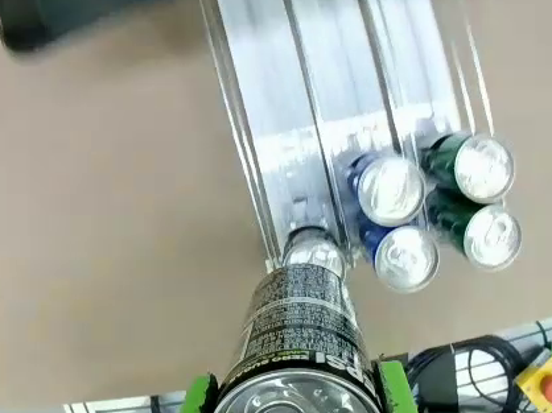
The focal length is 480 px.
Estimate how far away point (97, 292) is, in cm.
53.9
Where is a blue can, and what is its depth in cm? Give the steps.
Position in the image: (384, 181)
Endpoints: (358, 201), (420, 171)
Size in pixels = sqrt((420 - 358)^2 + (201 - 171)^2) = 69 px
True size ≈ 5.2 cm
Distance = focal length * true size / size in pixels = 480 * 5.2 / 69 = 36.2 cm
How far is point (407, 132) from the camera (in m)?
0.457
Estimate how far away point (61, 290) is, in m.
0.543
